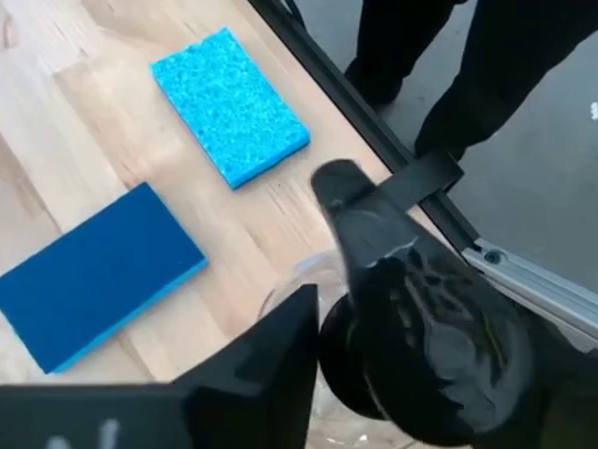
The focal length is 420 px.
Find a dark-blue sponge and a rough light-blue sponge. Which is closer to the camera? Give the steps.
Dark-blue sponge: pixel (95, 276), depth ≈ 24.1 cm
Rough light-blue sponge: pixel (229, 105), depth ≈ 27.8 cm
Compare the depths: 24.1 < 27.8
Answer: dark-blue sponge
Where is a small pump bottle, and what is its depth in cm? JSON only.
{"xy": [412, 339], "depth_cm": 6.3}
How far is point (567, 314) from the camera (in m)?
0.222
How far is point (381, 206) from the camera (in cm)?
8.0
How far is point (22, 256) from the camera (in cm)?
25.2
